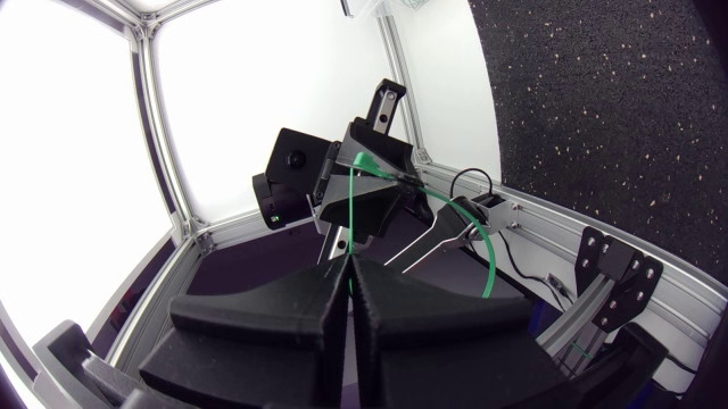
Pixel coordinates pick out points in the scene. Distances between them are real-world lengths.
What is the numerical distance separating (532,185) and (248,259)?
2946mm

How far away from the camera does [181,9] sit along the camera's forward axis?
51.2 centimetres

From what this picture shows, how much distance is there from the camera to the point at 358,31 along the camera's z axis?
2.268 ft

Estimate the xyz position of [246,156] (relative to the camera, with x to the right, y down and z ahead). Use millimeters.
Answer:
(-314, -104, 710)

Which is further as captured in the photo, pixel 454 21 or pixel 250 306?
pixel 454 21

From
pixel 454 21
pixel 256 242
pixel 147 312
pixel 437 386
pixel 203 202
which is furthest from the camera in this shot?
pixel 256 242

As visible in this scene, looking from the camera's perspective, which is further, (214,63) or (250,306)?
(214,63)

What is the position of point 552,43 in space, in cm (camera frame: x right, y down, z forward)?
(29.0, -21.5, 24.5)

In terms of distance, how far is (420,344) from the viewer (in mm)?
38

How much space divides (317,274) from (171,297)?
22.83 inches

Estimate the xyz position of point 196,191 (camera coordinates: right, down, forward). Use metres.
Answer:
(-0.483, 0.000, 0.693)

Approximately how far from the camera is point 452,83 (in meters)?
0.543

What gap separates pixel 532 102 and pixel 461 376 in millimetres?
446

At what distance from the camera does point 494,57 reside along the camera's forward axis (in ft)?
1.223

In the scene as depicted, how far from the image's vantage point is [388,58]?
0.725 metres

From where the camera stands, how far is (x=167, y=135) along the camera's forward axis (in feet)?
2.035

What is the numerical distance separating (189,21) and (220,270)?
2768 mm

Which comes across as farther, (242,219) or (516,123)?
(242,219)

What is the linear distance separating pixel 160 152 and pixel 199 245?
303mm

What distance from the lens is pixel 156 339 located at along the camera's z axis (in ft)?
1.053

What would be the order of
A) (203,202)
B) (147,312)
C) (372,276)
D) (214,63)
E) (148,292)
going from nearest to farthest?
(372,276) < (147,312) < (148,292) < (214,63) < (203,202)

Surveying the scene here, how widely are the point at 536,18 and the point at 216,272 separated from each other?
3.268m

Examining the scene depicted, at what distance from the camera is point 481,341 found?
0.038 metres
